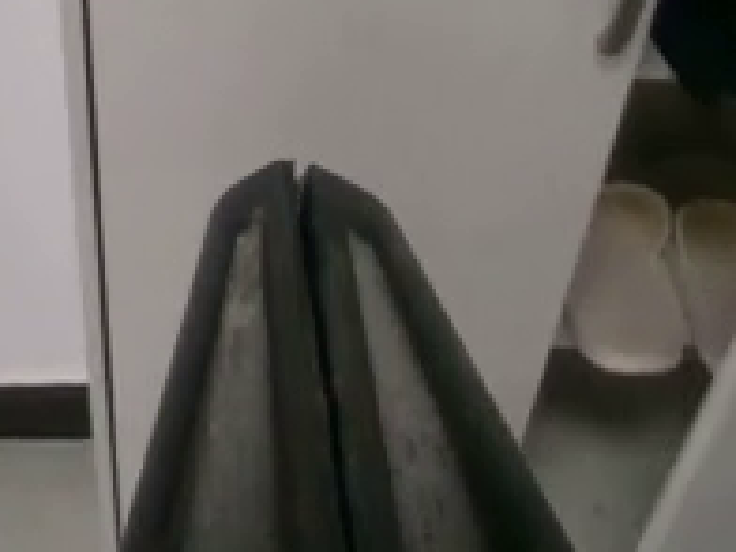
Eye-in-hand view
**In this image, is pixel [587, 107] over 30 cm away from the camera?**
Yep.

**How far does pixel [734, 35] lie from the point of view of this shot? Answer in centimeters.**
It's about 71.7 cm away.

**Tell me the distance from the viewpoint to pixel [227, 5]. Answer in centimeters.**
55.7 cm.

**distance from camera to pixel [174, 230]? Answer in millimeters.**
The depth is 648 mm.

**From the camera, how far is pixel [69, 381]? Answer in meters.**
Maybe 1.176 m.

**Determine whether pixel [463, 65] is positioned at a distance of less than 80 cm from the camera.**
Yep.

